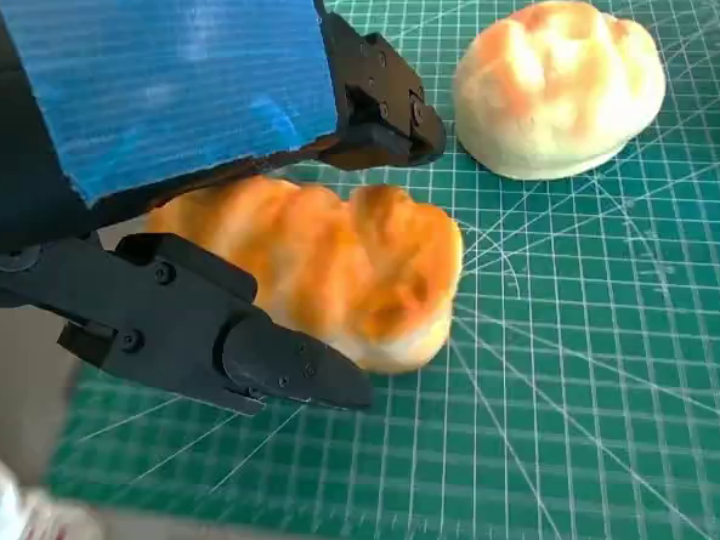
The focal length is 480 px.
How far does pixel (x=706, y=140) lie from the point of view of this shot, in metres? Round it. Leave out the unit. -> 0.20
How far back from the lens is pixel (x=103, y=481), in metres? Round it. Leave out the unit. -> 0.15
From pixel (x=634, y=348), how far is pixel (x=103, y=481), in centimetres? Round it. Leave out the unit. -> 18
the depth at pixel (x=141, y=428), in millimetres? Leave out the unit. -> 161
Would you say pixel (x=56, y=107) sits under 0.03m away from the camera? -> no
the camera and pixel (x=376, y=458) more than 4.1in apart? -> yes
